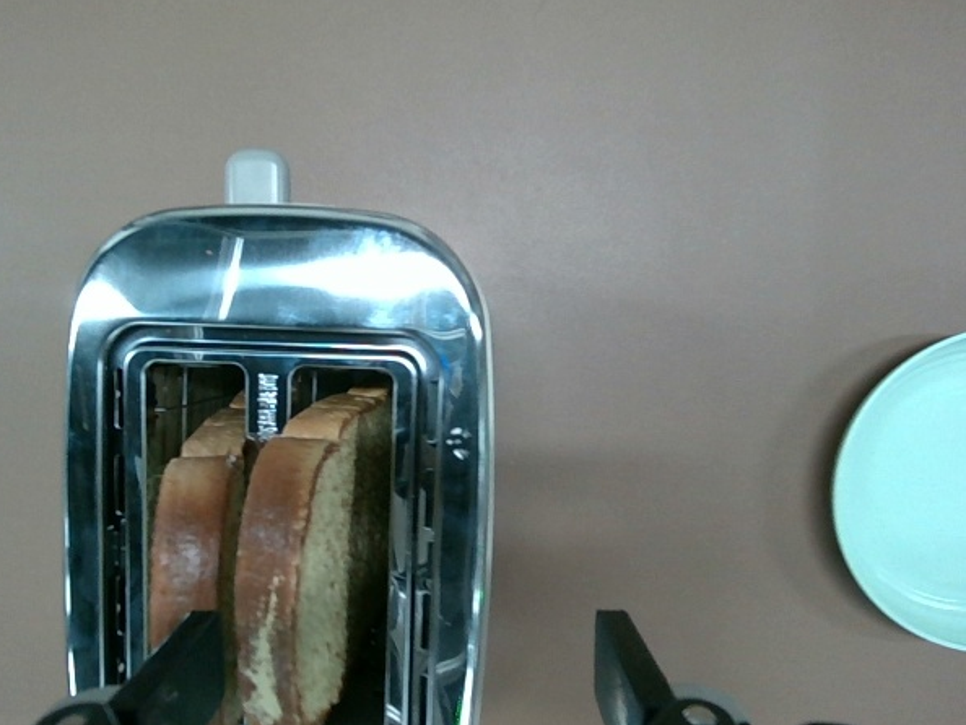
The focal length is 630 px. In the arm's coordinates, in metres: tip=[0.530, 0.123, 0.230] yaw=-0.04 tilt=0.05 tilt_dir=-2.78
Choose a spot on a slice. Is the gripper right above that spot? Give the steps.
Slice: at (202, 488)
Where the gripper would land: (429, 540)
Error right in the image ~ -0.069 m
Error up in the image ~ 0.027 m
Image right, in the arm's axes = (cos(yaw), sin(yaw)) = (cos(-0.04), sin(-0.04)) = (0.999, -0.040)
Image up, in the arm's axes = (-sin(yaw), cos(yaw)) = (0.040, 0.999)
Move = error right * image right + error up * image up = -0.069 * (0.999, -0.040) + 0.027 * (0.040, 0.999) = (-0.068, 0.030) m
Goal = tip + move = (0.530, 0.123) + (-0.068, 0.030) = (0.462, 0.153) m
Distance to move = sqrt((-0.068)**2 + 0.030**2) = 0.074 m
Lined up (within 0.02 m)? 0.074 >= 0.02, so no
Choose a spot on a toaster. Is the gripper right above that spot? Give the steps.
Toaster: at (262, 301)
Where the gripper would land: (429, 540)
Error right in the image ~ -0.054 m
Error up in the image ~ 0.085 m
Image right, in the arm's axes = (cos(yaw), sin(yaw)) = (cos(-0.04), sin(-0.04)) = (0.999, -0.040)
Image up, in the arm's axes = (-sin(yaw), cos(yaw)) = (0.040, 0.999)
Move = error right * image right + error up * image up = -0.054 * (0.999, -0.040) + 0.085 * (0.040, 0.999) = (-0.051, 0.087) m
Goal = tip + move = (0.530, 0.123) + (-0.051, 0.087) = (0.479, 0.210) m
Distance to move = sqrt((-0.051)**2 + 0.087**2) = 0.101 m
Lined up (within 0.02 m)? 0.101 >= 0.02, so no
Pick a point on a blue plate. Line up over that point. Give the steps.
Blue plate: at (898, 488)
Where the gripper would land: (429, 540)
Error right in the image ~ 0.278 m
Error up in the image ~ -0.034 m, ignoring height (the point only appears above the landing spot because of the viewpoint)
Image right, in the arm's axes = (cos(yaw), sin(yaw)) = (cos(-0.04), sin(-0.04)) = (0.999, -0.040)
Image up, in the arm's axes = (-sin(yaw), cos(yaw)) = (0.040, 0.999)
Move = error right * image right + error up * image up = 0.278 * (0.999, -0.040) + (-0.034) * (0.040, 0.999) = (0.276, -0.045) m
Goal = tip + move = (0.530, 0.123) + (0.276, -0.045) = (0.806, 0.078) m
Distance to move = sqrt(0.276**2 + (-0.045)**2) = 0.280 m
Already lined up (within 0.02 m)? 0.280 >= 0.02, so no
